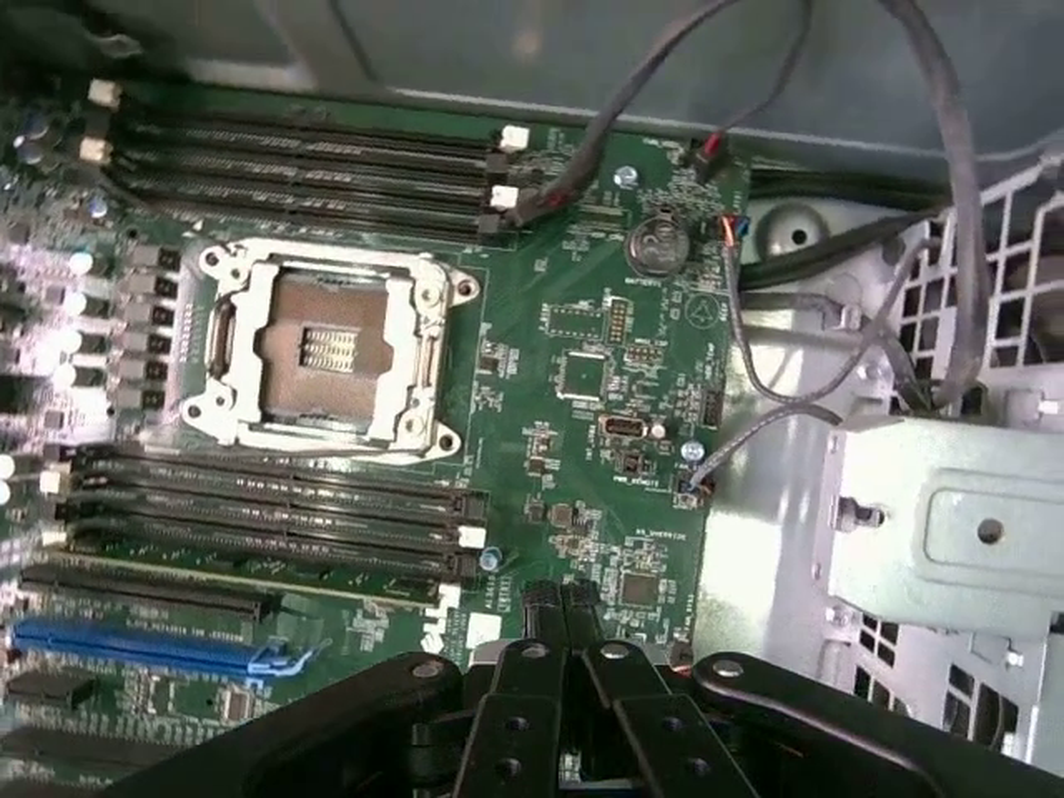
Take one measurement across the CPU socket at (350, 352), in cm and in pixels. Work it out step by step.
Actual size ≈ 8.4 cm
Edges: (211, 337), (440, 362)
Apparent size = √((440 − 211)² + (362 − 337)²) = 230 px
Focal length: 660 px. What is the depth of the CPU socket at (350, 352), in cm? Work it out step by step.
Depth = focal length × actual size ÷ apparent size = 660 × 8.4 ÷ 230 = 24.1 cm
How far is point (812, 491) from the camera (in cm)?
24.3
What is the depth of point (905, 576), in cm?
15.6
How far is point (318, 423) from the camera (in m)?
0.238
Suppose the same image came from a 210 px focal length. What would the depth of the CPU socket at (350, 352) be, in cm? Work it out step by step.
Depth = focal length × actual size ÷ apparent size = 210 × 8.4 ÷ 230 = 7.7 cm
